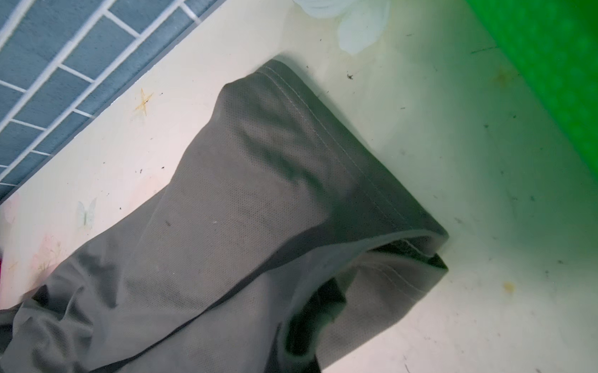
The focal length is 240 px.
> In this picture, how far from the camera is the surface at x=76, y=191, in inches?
About 11.8 in.
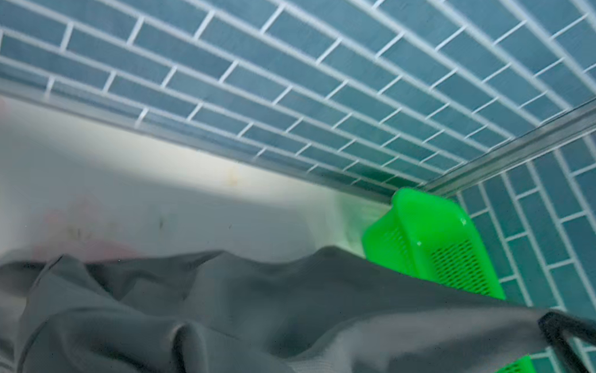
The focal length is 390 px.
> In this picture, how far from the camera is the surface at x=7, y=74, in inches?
About 15.3 in.
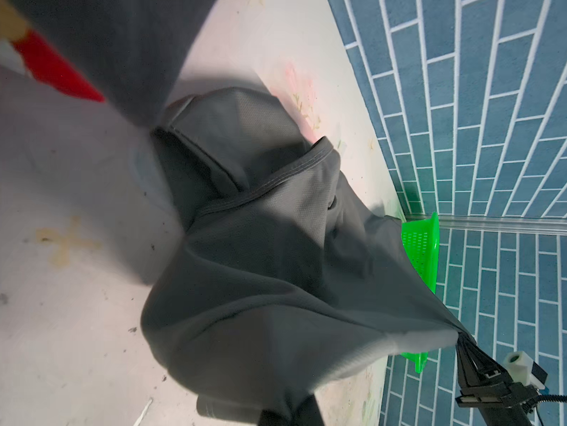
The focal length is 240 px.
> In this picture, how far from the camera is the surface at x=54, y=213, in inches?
About 4.4 in.
